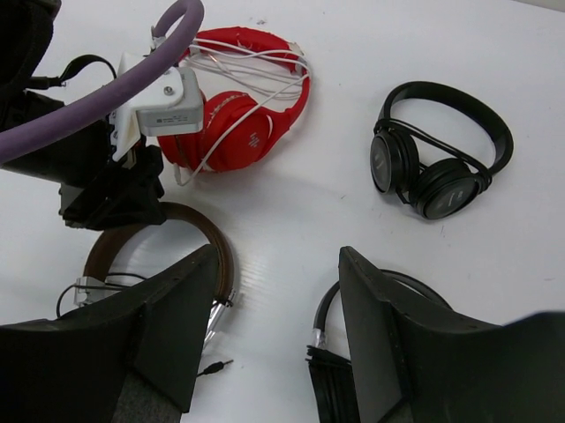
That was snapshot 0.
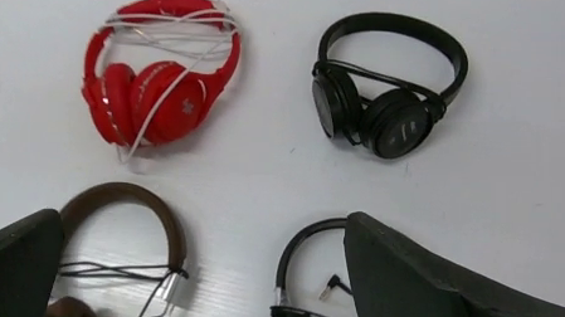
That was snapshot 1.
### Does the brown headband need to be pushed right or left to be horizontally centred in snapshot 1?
Right

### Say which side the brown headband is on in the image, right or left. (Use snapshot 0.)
Left

